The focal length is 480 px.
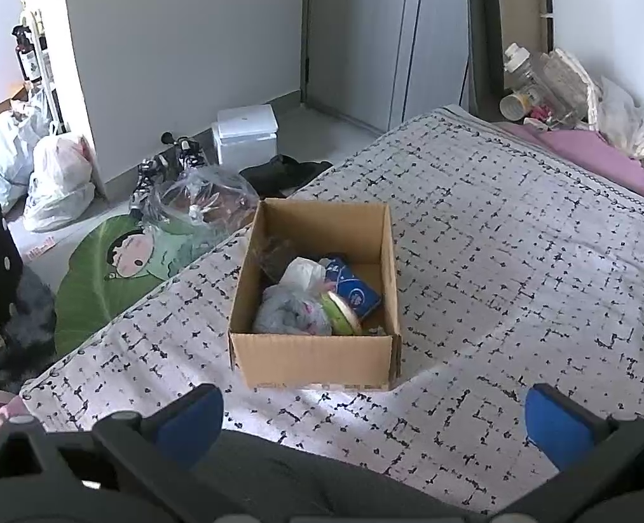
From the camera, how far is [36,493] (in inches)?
2.36

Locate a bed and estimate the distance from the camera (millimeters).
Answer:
(540, 258), 603 millimeters

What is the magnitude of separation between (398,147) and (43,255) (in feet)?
3.584

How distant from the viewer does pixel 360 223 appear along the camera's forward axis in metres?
0.553

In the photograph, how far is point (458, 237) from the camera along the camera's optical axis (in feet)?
2.089

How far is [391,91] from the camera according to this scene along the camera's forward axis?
5.224 ft

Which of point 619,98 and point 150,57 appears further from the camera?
point 150,57

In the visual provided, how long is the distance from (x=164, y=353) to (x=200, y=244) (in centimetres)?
79.5

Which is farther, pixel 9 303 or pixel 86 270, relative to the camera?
pixel 86 270

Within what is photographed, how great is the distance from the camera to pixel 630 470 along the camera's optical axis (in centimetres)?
6.7

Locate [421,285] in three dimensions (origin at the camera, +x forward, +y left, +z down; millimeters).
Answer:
(574, -122, 30)

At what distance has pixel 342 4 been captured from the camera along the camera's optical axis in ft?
4.989

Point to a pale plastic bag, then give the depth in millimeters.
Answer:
(295, 305), 467 millimeters

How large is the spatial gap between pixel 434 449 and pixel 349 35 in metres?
1.534

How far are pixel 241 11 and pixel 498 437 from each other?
1525 mm

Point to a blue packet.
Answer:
(356, 290)

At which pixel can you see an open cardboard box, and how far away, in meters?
(318, 359), 0.422 meters

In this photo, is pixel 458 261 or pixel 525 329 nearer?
pixel 525 329

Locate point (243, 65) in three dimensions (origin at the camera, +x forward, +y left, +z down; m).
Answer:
(1.590, 0.294, -0.704)

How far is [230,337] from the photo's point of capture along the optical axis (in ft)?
1.335

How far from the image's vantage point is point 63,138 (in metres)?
1.248
